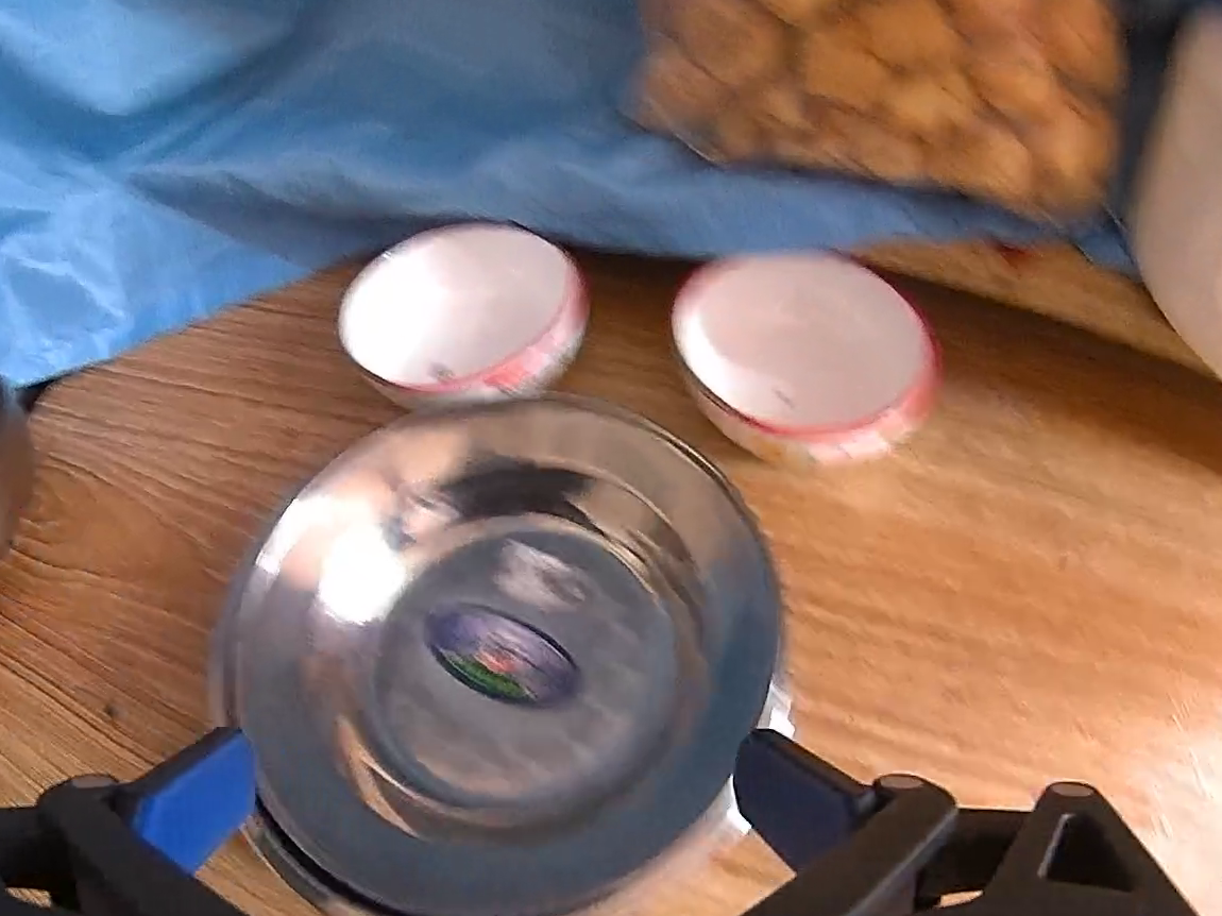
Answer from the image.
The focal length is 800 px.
- In terms of real-world dimensions, which object is larger, the white bowl located at x=463, y=315 or the oval sticker?
- The white bowl.
- Compared to the blue cloth located at x=38, y=89, which way vertically is the white bowl located at x=463, y=315 in the image, down or up?
- Down.
- Horizontally in the image, is the blue cloth located at x=38, y=89 on the left or the right of the oval sticker?
- Left.
- The white bowl located at x=463, y=315: which way does the blue cloth located at x=38, y=89 have to move to get there, right or left?
- Right.
- What vertical direction in the picture is the white bowl located at x=463, y=315 from the oval sticker, up or down?
- Up.
